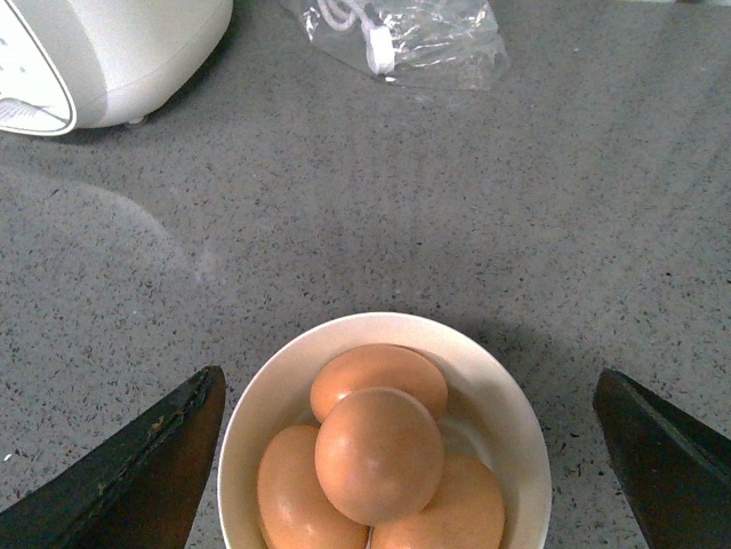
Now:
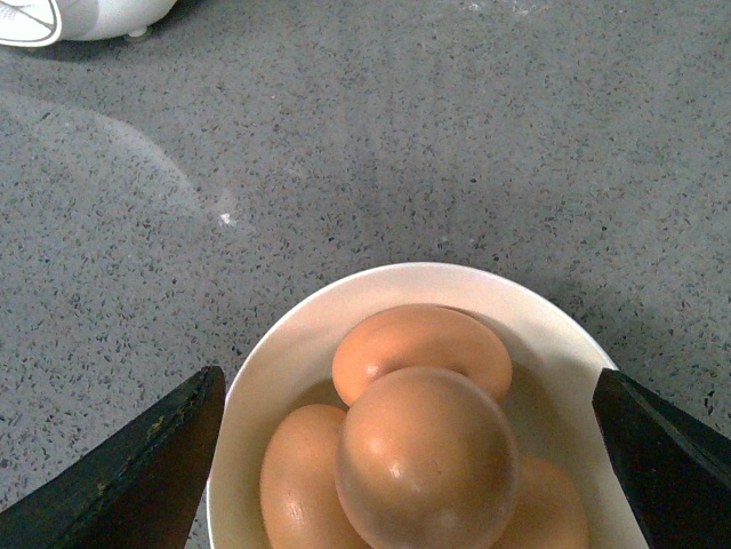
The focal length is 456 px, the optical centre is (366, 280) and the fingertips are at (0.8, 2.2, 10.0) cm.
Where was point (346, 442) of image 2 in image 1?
[321, 442]
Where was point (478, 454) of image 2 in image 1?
[413, 443]
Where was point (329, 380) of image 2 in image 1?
[308, 406]
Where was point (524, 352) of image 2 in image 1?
[458, 379]
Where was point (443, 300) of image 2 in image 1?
[395, 340]
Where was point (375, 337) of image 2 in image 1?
[342, 370]
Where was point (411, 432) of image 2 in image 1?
[366, 429]
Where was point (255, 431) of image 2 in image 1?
[251, 450]
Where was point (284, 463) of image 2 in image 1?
[276, 470]
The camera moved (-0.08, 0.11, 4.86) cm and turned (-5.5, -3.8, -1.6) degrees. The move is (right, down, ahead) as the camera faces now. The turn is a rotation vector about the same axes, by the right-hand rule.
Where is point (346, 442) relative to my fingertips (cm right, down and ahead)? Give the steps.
Match in image 1: (321, 442)
Lens distortion: small
Corrected for the turn = (321, 442) rotated by (5.5, 3.8, 1.6) degrees = (348, 393)
Disparity in y = 393 - 442 = -49 px
Pixels from centre = 393 - 280 = 113 px
Depth = (focal length · move down - pixels from centre · move ahead) / disparity = (456 · 0.11 - 113 · 4.86) / (-49) = (50.16 - 549.18) / (-49) = -499.02 / (-49) = 10.2 cm
Right of the camera = (x - centre x) · depth / focal length = (346 - 366) · 10.2 / 456 = -0.4 cm
Down from the camera = (y - centre y) · depth / focal length = (442 - 280) · 10.2 / 456 = 3.6 cm
From the fingertips = (right, down, depth) - fingertips = (-0.4, 3.6, 10.2) - (0.8, 2.2, 10.0) = (-1.2, 1.4, 0.2) cm
Between the fingers? maybe
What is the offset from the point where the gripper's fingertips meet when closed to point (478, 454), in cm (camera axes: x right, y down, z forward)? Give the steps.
Match in image 1: (413, 443)
Lens distortion: small
Corrected for the turn = (413, 443) rotated by (5.5, 3.8, 1.6) degrees = (438, 398)
Disparity in y = 398 - 454 = -56 px
Pixels from centre = 398 - 280 = 118 px
Depth = (focal length · move down - pixels from centre · move ahead) / disparity = (456 · 0.11 - 118 · 4.86) / (-56) = (50.16 - 573.48) / (-56) = -523.32 / (-56) = 9.3 cm
Right of the camera = (x - centre x) · depth / focal length = (478 - 366) · 9.3 / 456 = 2.3 cm
Down from the camera = (y - centre y) · depth / focal length = (454 - 280) · 9.3 / 456 = 3.5 cm
From the fingertips = (right, down, depth) - fingertips = (2.3, 3.5, 9.3) - (0.8, 2.2, 10.0) = (1.5, 1.3, -0.7) cm
Between the fingers? yes
